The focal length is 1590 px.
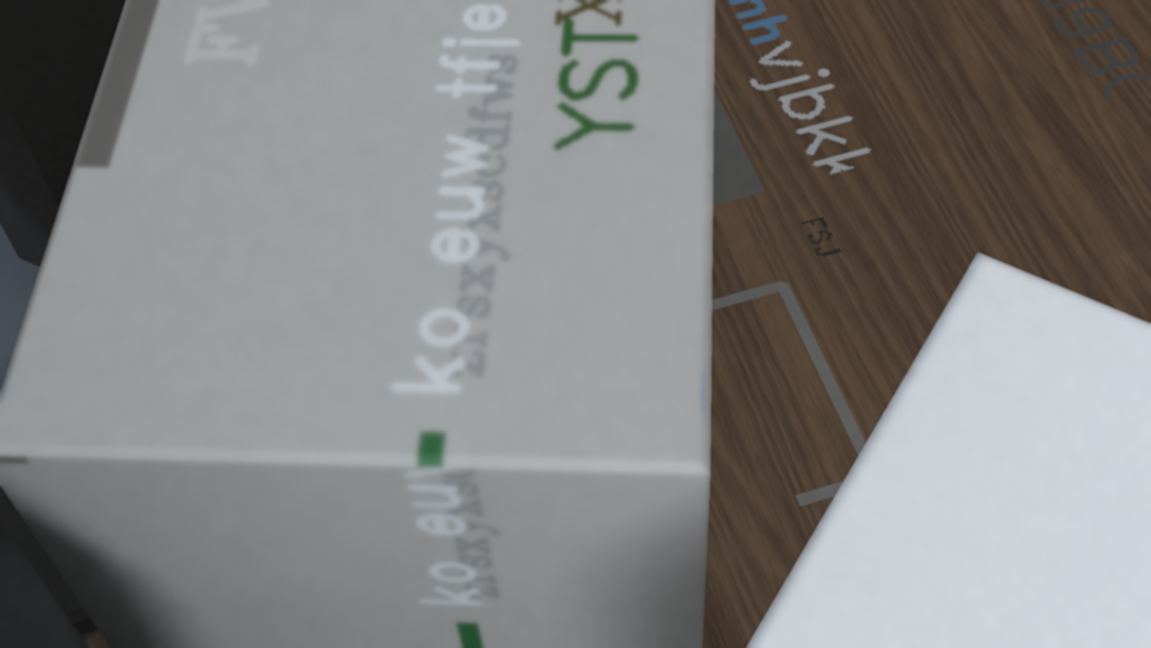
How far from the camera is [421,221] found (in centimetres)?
15.6

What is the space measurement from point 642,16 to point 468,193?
30 millimetres

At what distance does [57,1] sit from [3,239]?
85 millimetres

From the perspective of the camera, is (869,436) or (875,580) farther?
(869,436)

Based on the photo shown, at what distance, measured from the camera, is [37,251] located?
0.388 metres

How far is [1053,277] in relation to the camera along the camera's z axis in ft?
1.282

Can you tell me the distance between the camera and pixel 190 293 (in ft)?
0.501

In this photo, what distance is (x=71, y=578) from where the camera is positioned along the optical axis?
0.537 ft

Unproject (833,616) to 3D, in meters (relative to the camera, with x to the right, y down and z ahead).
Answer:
(0.019, 0.021, 0.115)

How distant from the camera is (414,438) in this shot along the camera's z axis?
14.2cm

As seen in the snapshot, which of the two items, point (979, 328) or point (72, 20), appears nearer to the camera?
point (979, 328)

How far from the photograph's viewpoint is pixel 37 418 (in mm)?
145

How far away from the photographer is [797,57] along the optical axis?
0.439 meters

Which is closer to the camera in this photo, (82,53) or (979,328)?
(979,328)

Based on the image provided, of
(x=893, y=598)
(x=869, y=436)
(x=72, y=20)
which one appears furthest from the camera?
(x=869, y=436)

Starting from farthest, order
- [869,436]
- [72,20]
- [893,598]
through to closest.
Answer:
[869,436] → [72,20] → [893,598]

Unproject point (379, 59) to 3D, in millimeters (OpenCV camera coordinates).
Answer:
(-21, -28, 170)

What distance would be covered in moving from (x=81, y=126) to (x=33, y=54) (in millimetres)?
26

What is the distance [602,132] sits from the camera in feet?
0.532

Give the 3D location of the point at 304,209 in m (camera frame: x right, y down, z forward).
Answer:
(-0.027, -0.011, 0.158)

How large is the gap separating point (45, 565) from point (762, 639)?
26.6 centimetres
